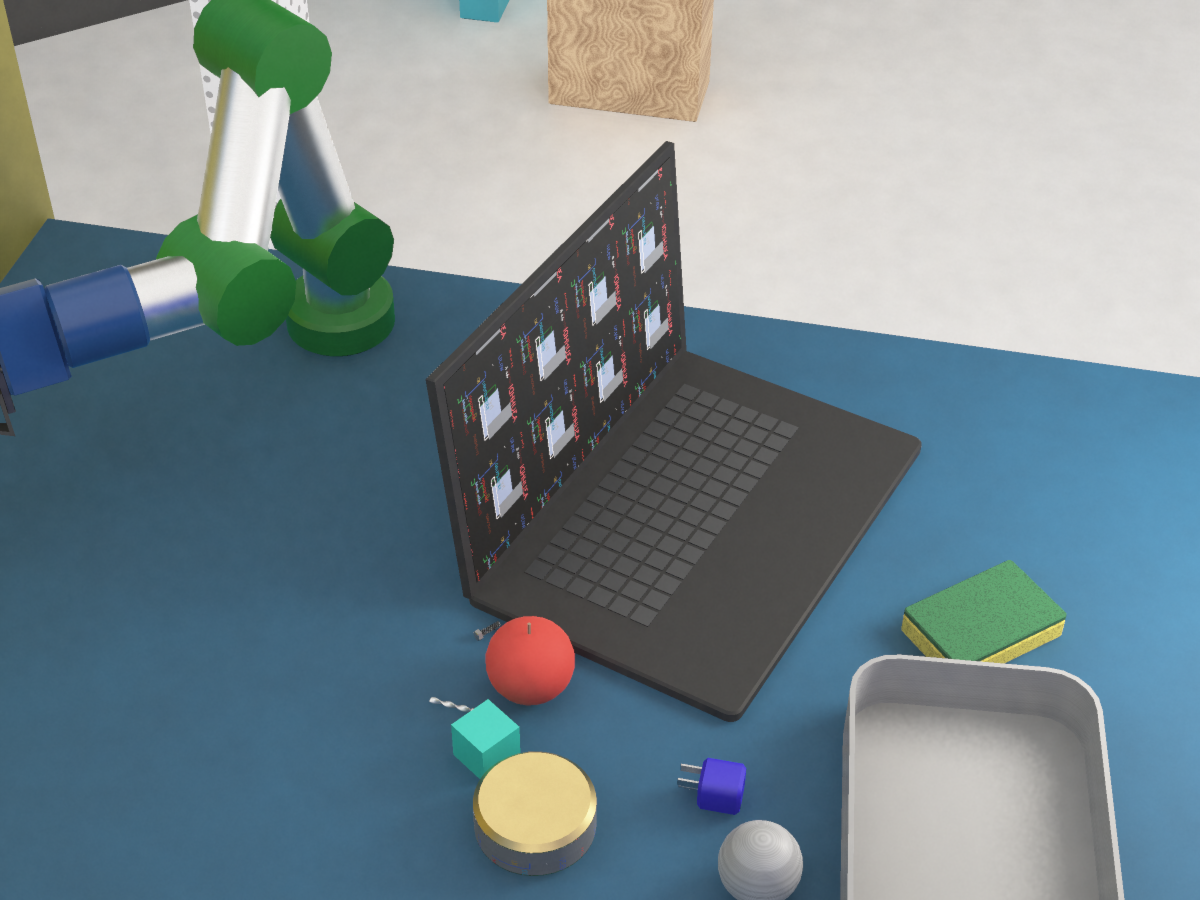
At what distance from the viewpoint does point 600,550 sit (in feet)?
4.831

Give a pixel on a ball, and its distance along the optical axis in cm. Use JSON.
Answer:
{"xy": [760, 862], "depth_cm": 121.2}

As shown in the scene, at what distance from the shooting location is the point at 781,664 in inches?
55.28

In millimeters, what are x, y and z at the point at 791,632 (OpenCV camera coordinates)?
(146, 139, 1412)

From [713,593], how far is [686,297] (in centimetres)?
138.1

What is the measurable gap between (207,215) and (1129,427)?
2.614ft

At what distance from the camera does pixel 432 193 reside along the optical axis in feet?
9.745

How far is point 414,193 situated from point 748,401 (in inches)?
58.10

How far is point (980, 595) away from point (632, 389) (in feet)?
1.145

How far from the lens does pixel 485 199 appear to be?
295.9 centimetres

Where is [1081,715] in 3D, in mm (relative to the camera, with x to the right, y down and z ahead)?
(347, 191, 1336)

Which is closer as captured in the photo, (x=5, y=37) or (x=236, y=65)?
(x=236, y=65)

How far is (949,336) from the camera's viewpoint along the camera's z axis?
8.909 ft

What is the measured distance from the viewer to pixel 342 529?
4.940 feet

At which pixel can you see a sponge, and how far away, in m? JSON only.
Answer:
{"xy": [985, 617], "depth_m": 1.407}

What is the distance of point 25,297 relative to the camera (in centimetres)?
137.6

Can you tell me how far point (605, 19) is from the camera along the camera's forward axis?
3028 millimetres

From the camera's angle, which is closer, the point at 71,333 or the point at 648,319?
the point at 71,333

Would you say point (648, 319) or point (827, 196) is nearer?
point (648, 319)
